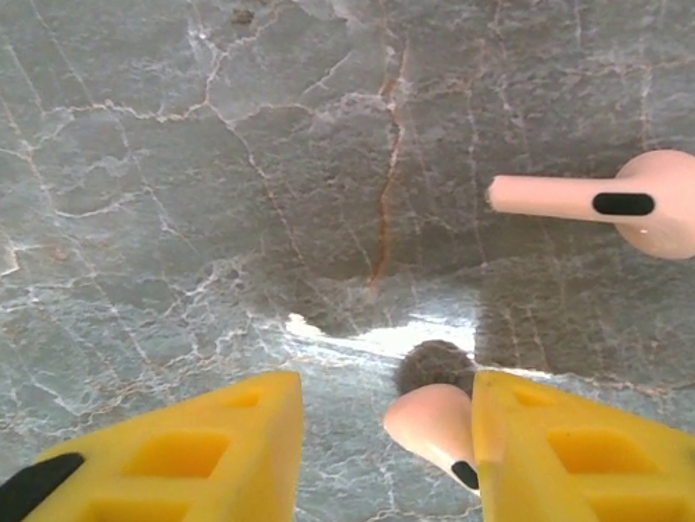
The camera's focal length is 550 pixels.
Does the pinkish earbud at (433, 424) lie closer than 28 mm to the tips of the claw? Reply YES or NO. YES
